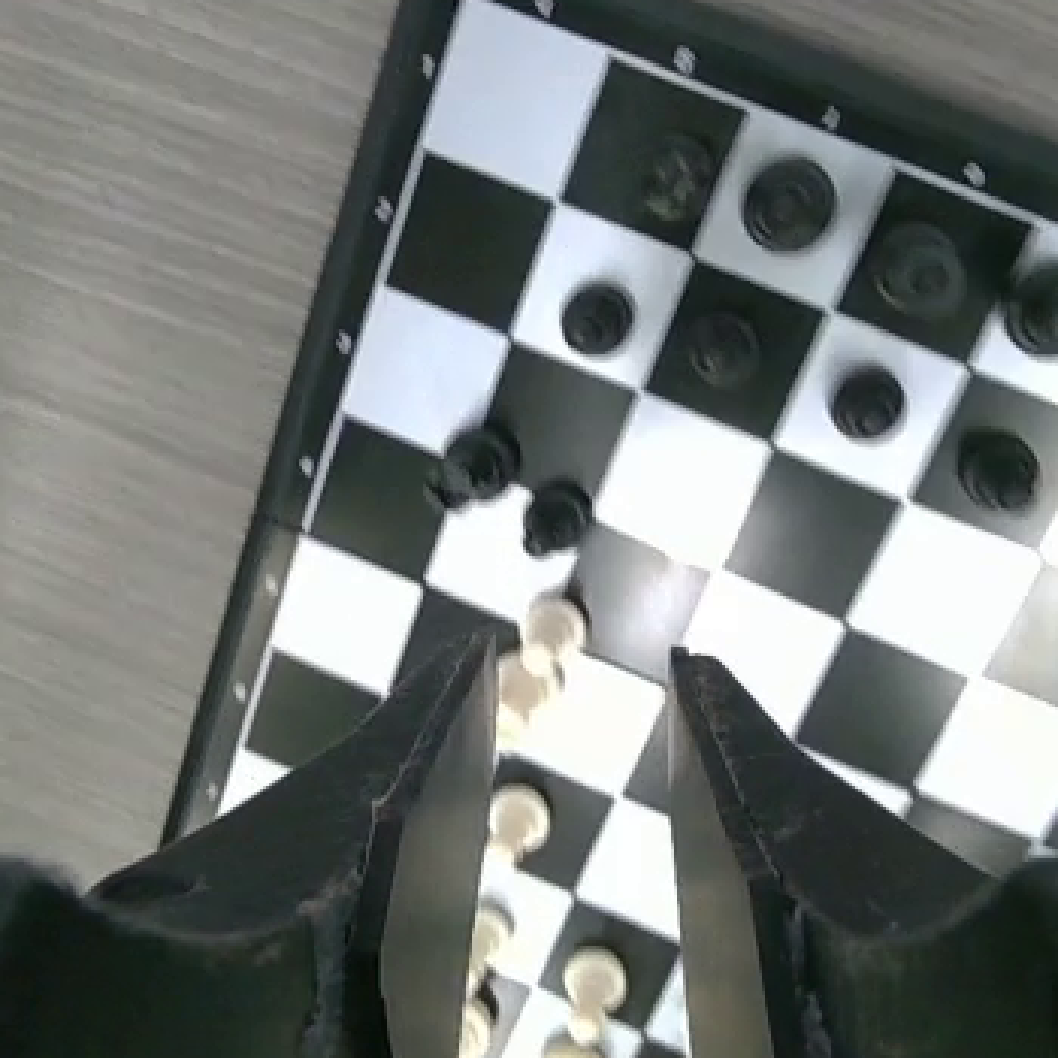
<question>Wider than 30mm? I mean the black pawn at pixel (790, 194). Reply YES or NO.</question>
<answer>NO.</answer>
<question>What's the range from the camera to the black pawn at pixel (790, 194)? A rough figure will do.</question>
<answer>236mm.</answer>
<question>What is the distance between the camera and the white pawn at pixel (597, 974)? A rough figure will do.</question>
<answer>302mm.</answer>
